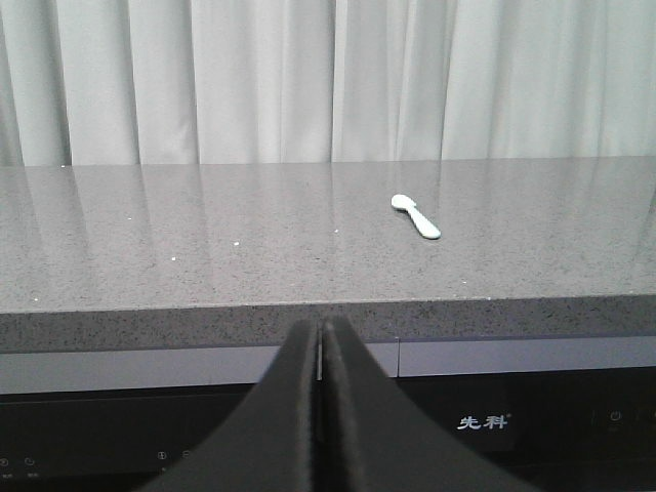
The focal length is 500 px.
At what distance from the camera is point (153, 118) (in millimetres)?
1025

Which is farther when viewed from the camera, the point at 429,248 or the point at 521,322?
the point at 429,248

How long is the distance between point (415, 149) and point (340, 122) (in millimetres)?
168

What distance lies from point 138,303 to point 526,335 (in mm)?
350

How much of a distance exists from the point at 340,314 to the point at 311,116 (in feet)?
2.149

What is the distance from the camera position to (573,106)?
1058 millimetres

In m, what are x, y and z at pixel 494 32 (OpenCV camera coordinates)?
(0.341, -0.369, 0.986)

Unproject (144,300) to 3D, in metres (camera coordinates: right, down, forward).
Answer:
(-0.154, 0.068, 0.461)

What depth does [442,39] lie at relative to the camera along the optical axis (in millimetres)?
1010

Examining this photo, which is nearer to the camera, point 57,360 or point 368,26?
point 57,360

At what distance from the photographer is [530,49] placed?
3.381 feet

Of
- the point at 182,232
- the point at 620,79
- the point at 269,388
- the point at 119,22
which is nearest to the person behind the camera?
the point at 269,388

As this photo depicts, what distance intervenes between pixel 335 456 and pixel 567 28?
1120 millimetres

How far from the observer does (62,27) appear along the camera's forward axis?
0.964 metres

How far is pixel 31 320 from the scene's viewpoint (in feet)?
1.467

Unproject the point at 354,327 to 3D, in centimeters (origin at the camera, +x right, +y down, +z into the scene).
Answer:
(3.4, 9.2, 46.3)

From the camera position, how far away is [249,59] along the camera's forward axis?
1010 millimetres

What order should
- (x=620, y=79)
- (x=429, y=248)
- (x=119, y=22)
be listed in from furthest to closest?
1. (x=620, y=79)
2. (x=119, y=22)
3. (x=429, y=248)

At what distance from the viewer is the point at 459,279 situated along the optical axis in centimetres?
49.5

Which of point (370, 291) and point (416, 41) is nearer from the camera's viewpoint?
point (370, 291)

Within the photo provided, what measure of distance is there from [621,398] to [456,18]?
29.13 inches

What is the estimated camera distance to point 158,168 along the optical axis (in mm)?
1009

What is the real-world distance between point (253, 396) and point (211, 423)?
0.457m
